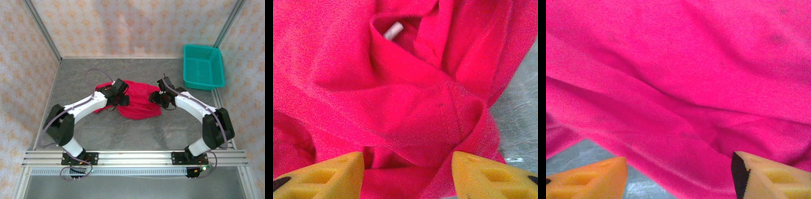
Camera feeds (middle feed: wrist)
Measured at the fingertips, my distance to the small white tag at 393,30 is 9.9 cm.
